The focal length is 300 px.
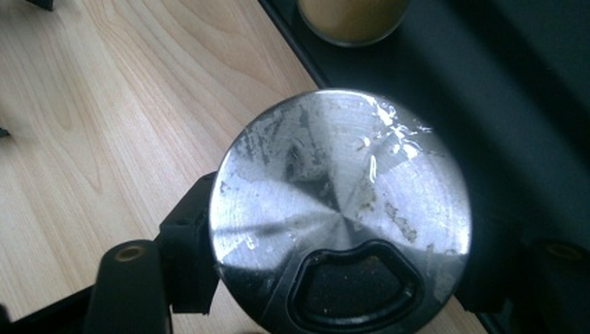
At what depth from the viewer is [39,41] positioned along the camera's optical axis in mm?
227

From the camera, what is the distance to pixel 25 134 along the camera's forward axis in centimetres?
21.5

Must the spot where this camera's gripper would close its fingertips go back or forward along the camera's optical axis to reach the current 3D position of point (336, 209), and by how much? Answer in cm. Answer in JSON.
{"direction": "back", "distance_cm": 4.3}

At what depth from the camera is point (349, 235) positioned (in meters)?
0.068

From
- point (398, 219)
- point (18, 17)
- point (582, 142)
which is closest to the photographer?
point (398, 219)

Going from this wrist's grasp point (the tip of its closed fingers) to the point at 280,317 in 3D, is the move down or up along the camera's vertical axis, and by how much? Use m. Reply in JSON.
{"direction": "down", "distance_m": 0.025}

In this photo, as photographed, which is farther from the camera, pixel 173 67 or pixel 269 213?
pixel 173 67

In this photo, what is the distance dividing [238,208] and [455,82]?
193mm

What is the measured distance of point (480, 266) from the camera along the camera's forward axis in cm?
7.3

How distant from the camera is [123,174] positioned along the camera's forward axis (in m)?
0.211

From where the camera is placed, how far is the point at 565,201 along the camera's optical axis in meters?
0.191

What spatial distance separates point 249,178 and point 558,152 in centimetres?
22.2

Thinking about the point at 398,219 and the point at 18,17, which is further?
the point at 18,17

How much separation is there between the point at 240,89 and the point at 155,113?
2.50 inches

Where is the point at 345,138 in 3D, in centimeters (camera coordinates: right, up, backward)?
(1.2, 0.7, -7.1)

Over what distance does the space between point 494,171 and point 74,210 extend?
28.3 centimetres

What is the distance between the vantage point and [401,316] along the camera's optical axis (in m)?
0.066

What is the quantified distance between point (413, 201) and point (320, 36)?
0.544ft

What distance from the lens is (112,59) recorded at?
0.736ft

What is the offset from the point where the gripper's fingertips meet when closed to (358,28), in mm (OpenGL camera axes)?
(30, 93, -70)

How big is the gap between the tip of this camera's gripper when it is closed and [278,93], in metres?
0.124

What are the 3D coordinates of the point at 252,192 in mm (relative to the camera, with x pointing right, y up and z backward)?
(-10, -6, -71)

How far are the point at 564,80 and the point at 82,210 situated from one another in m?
0.340

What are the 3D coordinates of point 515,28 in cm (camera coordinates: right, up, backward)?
(15.4, 9.8, -20.9)

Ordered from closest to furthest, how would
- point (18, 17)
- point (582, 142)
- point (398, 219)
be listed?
point (398, 219)
point (582, 142)
point (18, 17)

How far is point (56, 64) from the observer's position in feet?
0.734

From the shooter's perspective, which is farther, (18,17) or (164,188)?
(18,17)
